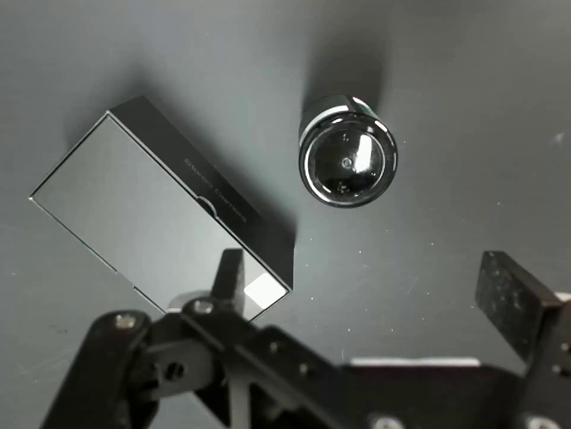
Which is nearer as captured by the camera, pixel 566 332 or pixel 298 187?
pixel 566 332

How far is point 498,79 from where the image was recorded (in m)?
0.36

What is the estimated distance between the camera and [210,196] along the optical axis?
1.158 ft

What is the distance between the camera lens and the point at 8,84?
38.0cm

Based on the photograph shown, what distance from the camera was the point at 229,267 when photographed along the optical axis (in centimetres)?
13.8

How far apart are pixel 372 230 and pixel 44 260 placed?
1.095 feet

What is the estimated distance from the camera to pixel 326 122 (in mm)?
269

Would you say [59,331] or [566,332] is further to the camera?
[59,331]

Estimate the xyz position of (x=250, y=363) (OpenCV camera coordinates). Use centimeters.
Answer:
(-0.7, 3.0, 8.8)

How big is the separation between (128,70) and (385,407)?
36.8 centimetres

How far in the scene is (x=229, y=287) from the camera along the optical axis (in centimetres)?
12.6

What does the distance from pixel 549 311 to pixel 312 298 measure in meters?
0.34

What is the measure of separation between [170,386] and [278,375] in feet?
0.15

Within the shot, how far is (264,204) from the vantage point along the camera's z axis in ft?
1.36

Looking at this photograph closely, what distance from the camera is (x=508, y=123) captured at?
37.8 centimetres

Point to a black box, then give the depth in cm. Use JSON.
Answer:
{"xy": [148, 215], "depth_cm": 33.9}

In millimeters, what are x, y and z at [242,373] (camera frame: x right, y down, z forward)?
(-9, 34, 92)
